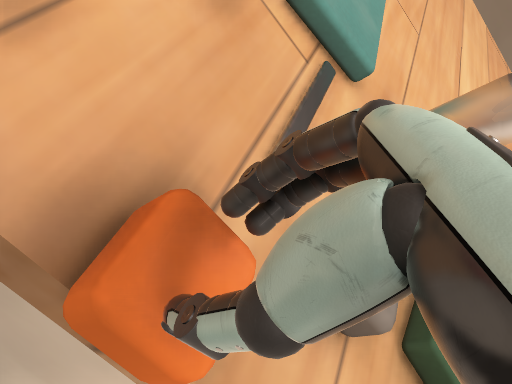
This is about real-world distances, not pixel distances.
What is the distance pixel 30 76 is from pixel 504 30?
2223 mm

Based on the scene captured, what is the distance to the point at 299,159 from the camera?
0.472 ft

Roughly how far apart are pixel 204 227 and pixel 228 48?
18.1 centimetres

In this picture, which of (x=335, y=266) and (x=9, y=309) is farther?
(x=9, y=309)

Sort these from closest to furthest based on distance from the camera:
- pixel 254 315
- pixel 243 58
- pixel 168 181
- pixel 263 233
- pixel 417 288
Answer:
pixel 417 288 < pixel 254 315 < pixel 263 233 < pixel 168 181 < pixel 243 58

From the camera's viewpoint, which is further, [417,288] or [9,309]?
[9,309]

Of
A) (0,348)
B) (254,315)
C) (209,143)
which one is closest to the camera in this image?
(254,315)

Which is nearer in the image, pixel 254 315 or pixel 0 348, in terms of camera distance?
pixel 254 315

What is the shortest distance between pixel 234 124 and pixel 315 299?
22.0cm

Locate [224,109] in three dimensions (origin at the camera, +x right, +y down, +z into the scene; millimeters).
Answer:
(-22, -57, 287)

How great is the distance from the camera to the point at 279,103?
13.24 inches

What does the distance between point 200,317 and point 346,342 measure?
0.717 feet

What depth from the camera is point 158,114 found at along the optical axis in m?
0.24

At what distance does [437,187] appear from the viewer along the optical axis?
0.07 meters

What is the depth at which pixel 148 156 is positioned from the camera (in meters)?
0.23

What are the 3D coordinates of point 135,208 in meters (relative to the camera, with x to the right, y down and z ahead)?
(-0.062, 0.009, 0.213)

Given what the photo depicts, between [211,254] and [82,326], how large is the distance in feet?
0.18

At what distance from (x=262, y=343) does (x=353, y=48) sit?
0.38 metres

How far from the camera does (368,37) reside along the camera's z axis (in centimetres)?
43.8

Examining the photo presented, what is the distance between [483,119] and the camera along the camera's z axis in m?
0.34

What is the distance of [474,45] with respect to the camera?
1000 millimetres

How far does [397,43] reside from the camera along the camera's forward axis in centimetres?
59.6

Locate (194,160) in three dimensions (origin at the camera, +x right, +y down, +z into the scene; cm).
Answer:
(-3.8, -1.9, 25.2)
